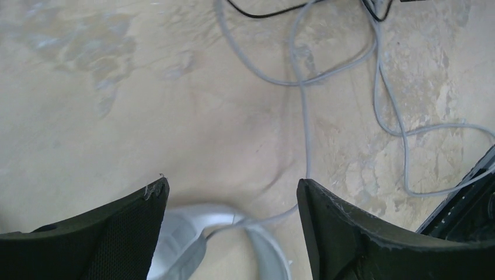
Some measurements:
For alignment with the white-and-grey headphones at pixel (198, 233), is a rightward move of the end effector required? no
Estimate how much forward motion is left before the fingertips draw level with the white-and-grey headphones at pixel (198, 233). Measure in cm. 0.8
